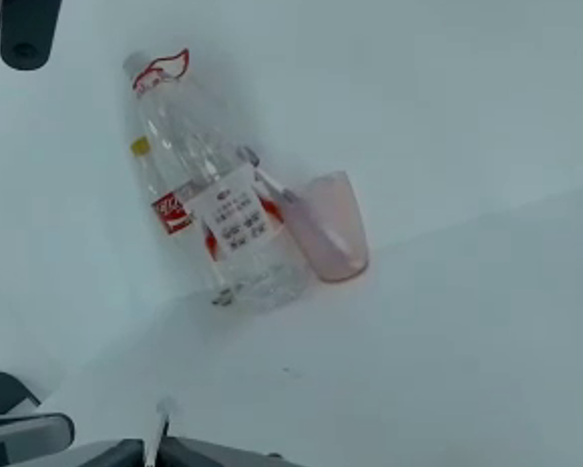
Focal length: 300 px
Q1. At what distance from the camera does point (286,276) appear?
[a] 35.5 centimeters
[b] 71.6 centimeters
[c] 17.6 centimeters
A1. [a]

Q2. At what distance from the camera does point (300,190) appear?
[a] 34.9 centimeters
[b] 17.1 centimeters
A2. [a]

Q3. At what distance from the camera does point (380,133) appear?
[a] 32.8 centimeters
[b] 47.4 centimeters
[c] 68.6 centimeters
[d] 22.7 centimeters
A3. [a]

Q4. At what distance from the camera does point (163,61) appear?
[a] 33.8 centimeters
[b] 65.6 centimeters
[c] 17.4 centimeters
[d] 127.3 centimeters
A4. [a]

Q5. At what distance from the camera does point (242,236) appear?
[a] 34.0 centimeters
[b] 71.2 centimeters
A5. [a]

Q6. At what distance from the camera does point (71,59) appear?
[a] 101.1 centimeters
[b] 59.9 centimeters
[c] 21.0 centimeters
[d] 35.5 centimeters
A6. [d]

